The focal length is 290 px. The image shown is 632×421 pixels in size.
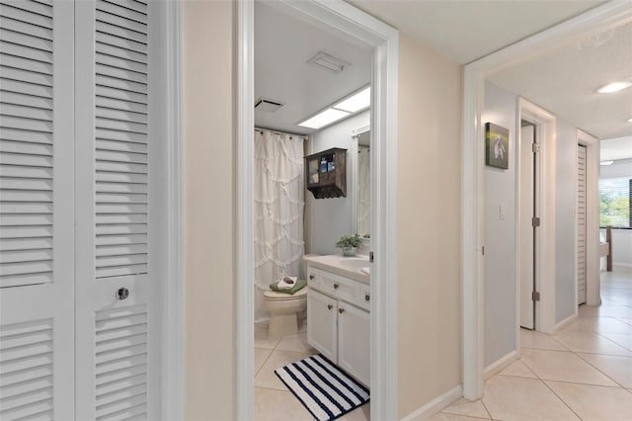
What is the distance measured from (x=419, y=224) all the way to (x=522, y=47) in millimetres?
1181

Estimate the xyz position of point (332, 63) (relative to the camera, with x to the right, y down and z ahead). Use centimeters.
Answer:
(11, -100, 194)

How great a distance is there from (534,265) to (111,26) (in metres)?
3.80

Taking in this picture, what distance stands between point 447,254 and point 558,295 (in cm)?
221

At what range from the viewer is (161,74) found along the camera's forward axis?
0.96 metres

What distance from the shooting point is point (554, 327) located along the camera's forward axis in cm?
298

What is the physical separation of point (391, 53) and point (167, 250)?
1.46 meters

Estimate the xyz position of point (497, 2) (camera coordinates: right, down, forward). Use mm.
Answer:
(863, -990, 1359)

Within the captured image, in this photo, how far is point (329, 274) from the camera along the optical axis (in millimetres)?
2252

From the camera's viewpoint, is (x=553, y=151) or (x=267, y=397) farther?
(x=553, y=151)

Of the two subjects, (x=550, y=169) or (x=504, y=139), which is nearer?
(x=504, y=139)

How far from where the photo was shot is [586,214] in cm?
377

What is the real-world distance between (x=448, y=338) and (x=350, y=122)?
2151mm

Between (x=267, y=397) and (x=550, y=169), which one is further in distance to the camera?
(x=550, y=169)

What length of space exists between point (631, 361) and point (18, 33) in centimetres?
426

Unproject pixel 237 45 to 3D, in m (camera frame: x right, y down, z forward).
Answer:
(-0.29, -0.61, 1.06)

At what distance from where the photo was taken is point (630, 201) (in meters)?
6.52

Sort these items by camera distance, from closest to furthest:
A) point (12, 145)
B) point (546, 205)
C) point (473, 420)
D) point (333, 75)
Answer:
point (12, 145) → point (473, 420) → point (333, 75) → point (546, 205)

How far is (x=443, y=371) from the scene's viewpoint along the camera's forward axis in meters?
1.83

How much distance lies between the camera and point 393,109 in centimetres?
156

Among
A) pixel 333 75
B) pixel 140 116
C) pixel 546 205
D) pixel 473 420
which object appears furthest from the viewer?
pixel 546 205

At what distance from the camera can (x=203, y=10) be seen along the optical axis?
1.00 m

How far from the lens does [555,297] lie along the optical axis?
300 centimetres
